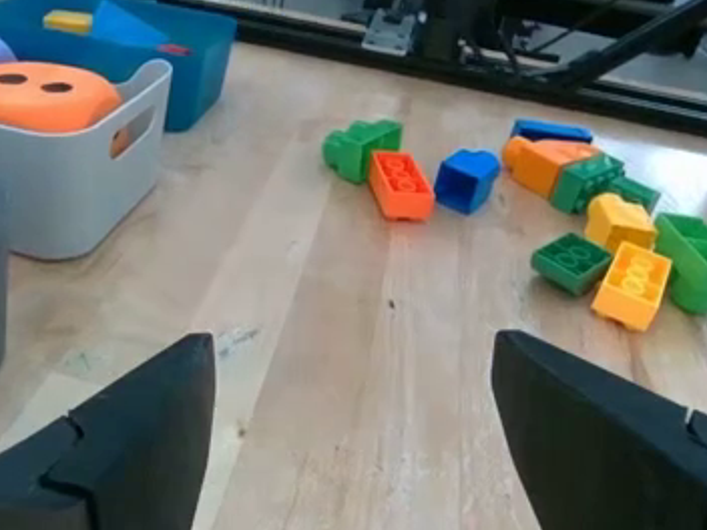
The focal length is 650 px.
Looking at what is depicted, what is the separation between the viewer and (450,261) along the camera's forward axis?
0.437 meters

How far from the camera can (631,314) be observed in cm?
40.4

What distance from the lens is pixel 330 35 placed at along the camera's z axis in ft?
2.463

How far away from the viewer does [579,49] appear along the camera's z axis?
94.9cm

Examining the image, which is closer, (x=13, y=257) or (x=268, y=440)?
(x=268, y=440)

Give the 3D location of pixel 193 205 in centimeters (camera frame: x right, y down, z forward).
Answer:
(-10.9, -4.0, 43.3)

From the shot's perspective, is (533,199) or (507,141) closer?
(533,199)

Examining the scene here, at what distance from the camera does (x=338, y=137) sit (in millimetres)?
490

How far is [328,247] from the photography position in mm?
424

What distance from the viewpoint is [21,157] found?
0.314 meters

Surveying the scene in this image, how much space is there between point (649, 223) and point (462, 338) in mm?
170

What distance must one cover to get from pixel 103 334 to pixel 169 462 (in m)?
0.266

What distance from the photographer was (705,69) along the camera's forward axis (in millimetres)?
943

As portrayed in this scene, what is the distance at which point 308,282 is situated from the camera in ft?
1.279

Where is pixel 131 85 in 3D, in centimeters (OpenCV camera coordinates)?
(-14.6, -11.8, 41.1)

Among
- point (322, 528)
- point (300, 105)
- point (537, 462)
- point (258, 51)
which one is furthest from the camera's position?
point (258, 51)

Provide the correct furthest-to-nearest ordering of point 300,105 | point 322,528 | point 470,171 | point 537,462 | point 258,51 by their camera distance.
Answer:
point 258,51 > point 300,105 > point 470,171 > point 322,528 > point 537,462

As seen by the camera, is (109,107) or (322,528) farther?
(109,107)

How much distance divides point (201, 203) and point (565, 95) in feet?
1.475

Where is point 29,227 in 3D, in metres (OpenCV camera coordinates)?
(-0.179, -0.020, 0.343)

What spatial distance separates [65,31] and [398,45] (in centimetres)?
37.5

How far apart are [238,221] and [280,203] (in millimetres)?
39

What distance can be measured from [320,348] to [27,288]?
16.2 centimetres
